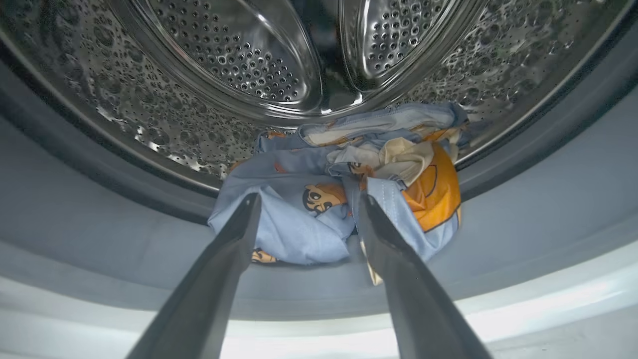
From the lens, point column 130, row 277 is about 148 mm away.
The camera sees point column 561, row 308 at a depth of 168 mm.
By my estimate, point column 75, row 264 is 128 mm from the camera.
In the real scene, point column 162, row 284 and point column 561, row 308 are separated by 280 mm, point to point.
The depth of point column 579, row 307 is 163 mm.
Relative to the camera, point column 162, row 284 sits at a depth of 159 mm.
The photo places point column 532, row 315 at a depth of 178 mm.
